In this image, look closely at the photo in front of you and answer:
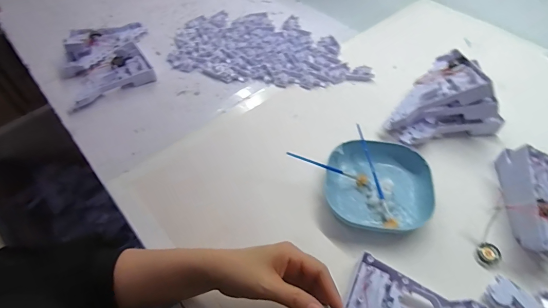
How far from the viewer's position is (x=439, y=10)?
2.578ft

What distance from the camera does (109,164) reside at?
55.3 cm

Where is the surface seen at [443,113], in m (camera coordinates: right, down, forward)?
(0.262, -0.063, 0.540)

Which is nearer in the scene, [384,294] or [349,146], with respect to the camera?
[384,294]

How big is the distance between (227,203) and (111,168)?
0.196 m

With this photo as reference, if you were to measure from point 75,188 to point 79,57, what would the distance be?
0.606m

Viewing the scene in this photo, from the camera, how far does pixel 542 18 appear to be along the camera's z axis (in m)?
0.809

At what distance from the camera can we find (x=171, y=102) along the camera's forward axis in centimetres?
63.6

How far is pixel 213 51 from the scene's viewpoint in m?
0.716

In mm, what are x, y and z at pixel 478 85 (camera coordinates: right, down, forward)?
(294, -98, 502)

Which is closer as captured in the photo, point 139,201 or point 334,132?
point 139,201

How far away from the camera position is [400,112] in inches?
21.98

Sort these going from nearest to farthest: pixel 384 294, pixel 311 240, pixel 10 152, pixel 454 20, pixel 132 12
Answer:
pixel 384 294
pixel 311 240
pixel 454 20
pixel 132 12
pixel 10 152

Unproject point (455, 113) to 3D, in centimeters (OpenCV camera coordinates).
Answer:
(27.8, -6.3, 53.4)

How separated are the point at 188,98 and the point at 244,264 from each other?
0.387 m

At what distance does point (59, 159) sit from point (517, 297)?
1246 mm

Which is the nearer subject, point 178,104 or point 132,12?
point 178,104

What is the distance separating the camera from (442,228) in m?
0.454

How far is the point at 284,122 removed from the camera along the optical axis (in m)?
0.594

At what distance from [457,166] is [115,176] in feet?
1.669

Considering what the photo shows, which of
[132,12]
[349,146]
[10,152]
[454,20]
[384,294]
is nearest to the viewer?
[384,294]

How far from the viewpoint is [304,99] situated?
62.4cm

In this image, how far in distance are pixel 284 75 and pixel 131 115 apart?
286 mm
